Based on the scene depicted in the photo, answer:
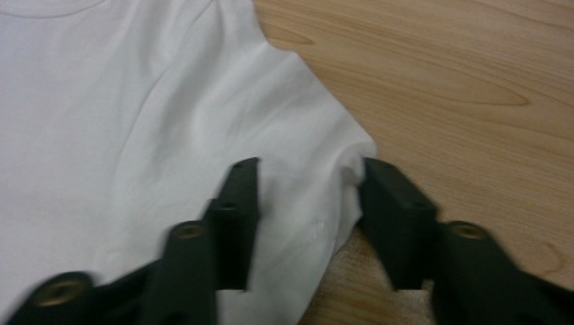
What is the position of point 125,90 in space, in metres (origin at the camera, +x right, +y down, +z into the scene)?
(-0.073, -0.033, 0.132)

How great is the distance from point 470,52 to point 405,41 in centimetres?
3.0

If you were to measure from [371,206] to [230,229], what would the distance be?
0.134 ft

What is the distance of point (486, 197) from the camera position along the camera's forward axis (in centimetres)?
11.2

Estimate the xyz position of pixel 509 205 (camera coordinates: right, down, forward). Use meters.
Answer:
(0.085, 0.016, 0.111)

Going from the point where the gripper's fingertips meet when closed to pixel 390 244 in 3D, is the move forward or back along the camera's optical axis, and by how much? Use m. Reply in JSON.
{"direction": "back", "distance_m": 0.038}

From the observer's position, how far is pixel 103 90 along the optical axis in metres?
0.13

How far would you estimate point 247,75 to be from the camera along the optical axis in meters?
0.13

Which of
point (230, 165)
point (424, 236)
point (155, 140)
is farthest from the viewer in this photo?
point (155, 140)

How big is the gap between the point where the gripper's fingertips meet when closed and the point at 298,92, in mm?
35

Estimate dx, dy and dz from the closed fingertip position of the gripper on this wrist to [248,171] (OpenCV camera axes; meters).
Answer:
(-0.020, -0.004, -0.025)

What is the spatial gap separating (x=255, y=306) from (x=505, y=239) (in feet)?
0.30

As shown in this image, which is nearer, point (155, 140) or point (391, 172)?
point (391, 172)

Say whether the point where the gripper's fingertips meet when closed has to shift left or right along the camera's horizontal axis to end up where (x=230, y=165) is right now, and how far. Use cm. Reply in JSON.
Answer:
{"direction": "left", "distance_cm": 2.8}

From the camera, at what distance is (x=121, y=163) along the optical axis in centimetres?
11.9

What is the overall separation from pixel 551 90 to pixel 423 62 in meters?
0.06

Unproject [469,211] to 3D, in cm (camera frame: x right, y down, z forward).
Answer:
(6.9, 1.9, 11.0)

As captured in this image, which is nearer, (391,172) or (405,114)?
(391,172)

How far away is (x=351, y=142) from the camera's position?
0.10 metres

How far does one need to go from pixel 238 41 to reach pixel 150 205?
0.09 m

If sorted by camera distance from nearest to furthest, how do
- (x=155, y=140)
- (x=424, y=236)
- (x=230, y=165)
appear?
(x=424, y=236)
(x=230, y=165)
(x=155, y=140)

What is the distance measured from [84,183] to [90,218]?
0.050 ft

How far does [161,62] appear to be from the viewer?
0.451 feet

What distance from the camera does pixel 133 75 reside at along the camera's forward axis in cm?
13.5

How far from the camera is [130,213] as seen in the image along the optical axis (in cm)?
11.2

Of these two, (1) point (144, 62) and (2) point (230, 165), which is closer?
(2) point (230, 165)

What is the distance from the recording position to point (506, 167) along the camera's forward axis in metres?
0.12
